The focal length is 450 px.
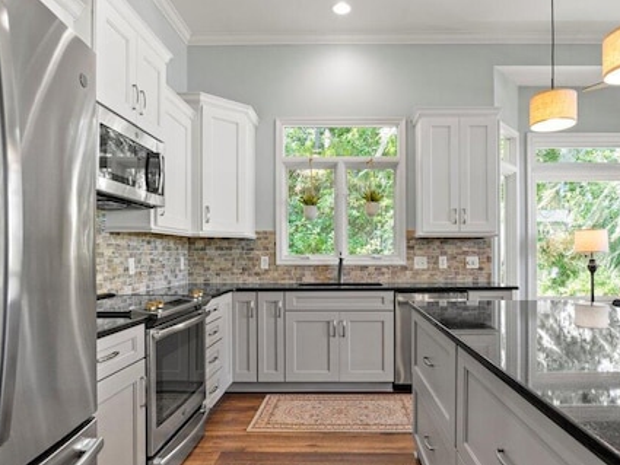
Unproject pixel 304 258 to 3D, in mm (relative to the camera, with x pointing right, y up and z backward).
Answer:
(-46, -264, -4456)

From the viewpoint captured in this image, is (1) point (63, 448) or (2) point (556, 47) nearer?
(1) point (63, 448)

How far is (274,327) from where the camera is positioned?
3831mm

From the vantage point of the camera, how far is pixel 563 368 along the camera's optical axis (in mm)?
1026

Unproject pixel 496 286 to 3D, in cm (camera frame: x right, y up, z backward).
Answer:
(167, -48, -390)

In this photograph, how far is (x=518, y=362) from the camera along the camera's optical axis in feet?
3.55

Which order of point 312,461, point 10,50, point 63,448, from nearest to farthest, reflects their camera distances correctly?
point 10,50, point 63,448, point 312,461

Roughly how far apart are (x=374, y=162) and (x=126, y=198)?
8.49ft

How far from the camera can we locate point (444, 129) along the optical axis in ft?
13.5

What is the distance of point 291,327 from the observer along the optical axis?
3816 mm

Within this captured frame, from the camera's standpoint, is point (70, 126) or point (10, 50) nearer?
point (10, 50)

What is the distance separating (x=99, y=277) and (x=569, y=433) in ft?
8.87

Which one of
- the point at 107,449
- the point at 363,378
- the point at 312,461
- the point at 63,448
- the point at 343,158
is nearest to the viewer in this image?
the point at 63,448

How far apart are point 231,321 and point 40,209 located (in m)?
2.89

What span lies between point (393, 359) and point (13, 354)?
128 inches

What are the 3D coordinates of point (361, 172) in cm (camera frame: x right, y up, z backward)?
(52, 59, -451)

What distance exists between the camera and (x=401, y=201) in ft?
14.4

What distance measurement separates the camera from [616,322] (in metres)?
1.70

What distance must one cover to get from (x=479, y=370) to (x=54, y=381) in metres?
1.12

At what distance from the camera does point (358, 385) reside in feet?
12.4

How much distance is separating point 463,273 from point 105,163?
10.8 ft

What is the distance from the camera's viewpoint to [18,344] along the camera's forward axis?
0.91 meters

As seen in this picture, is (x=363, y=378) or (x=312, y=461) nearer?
(x=312, y=461)
